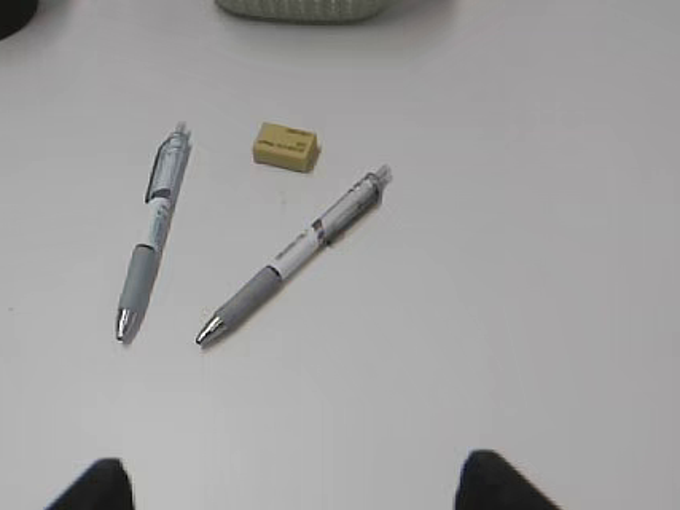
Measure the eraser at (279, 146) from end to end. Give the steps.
Physical size ≈ 3.5 cm
Edge pixels: (256, 141), (316, 154)
Size in the image = √((316 - 256)² + (154 - 141)²) = 61 px
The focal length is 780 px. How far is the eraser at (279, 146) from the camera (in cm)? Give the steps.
Depth = focal length · physical size / size in the image = 780 · 3.5 / 61 = 44.8 cm
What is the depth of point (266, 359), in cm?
37.7
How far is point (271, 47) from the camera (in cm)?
49.1
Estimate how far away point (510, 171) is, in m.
0.430
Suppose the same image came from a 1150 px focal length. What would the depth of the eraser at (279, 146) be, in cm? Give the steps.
Depth = focal length · physical size / size in the image = 1150 · 3.5 / 61 = 66.0 cm
